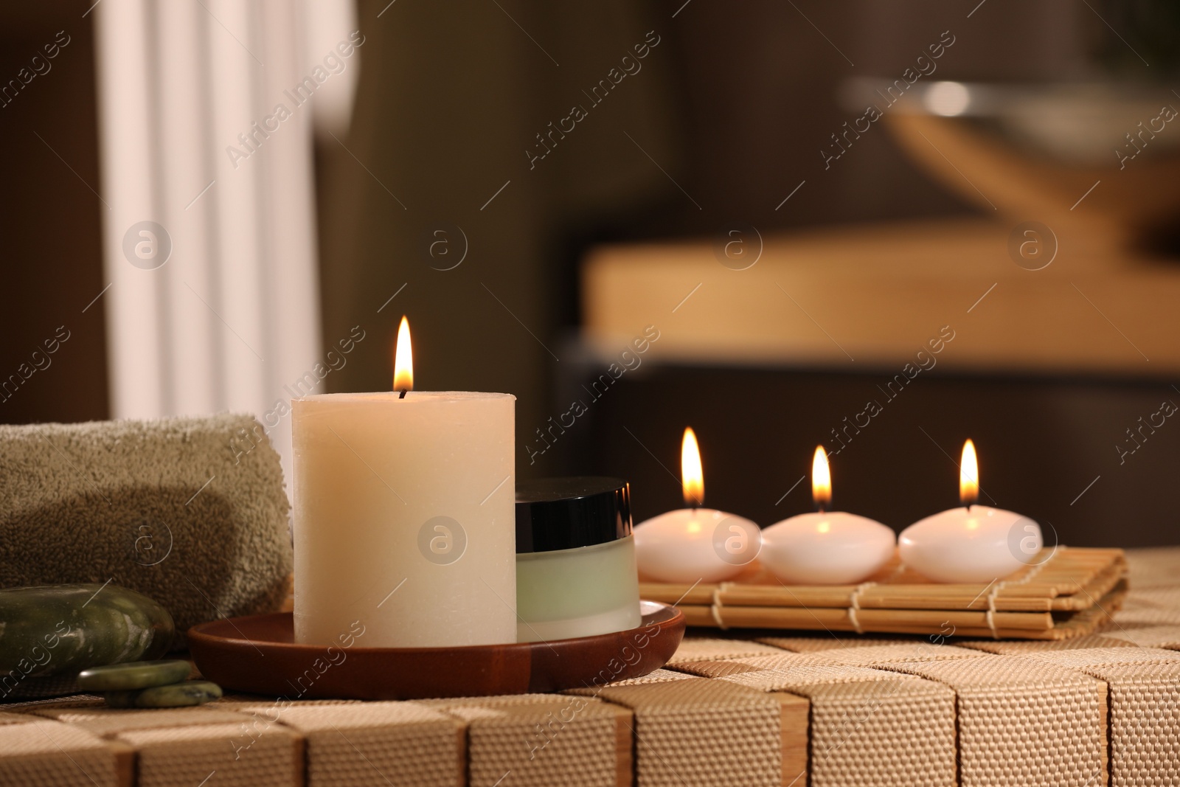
End to end, the woven bamboo placemat at (920, 600) spans about 0.186 meters.
Physically, the brown wooden tray at (422, 668) is about 0.145 meters in length.
The real-world width of the white pillar candle at (405, 517) is close to 0.067 meters.
In the real scene, the black jar lid at (571, 512) and the cosmetic jar at (575, 558) are separated by 0.015 meters, point to point.
